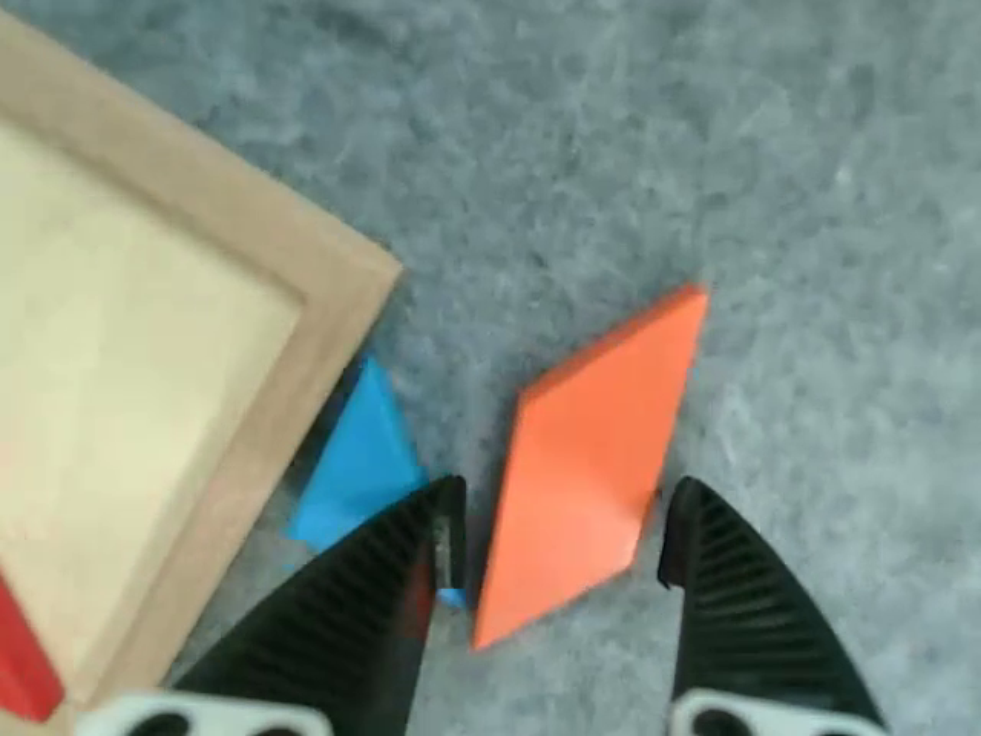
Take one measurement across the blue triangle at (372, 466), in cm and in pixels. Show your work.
Real size ≈ 1.7 cm
Endpoints: (326, 445), (417, 487)
Apparent size = sqrt((417 - 326)^2 + (487 - 445)^2) = 100 px
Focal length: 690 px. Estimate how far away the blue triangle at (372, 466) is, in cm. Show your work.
Distance = focal length * real size / apparent size = 690 * 1.7 / 100 = 11.7 cm
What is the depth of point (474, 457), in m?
0.12
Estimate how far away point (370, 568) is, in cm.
9.8
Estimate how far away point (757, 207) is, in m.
0.11
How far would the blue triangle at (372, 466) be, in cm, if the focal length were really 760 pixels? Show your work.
Distance = focal length * real size / apparent size = 760 * 1.7 / 100 = 12.9 cm
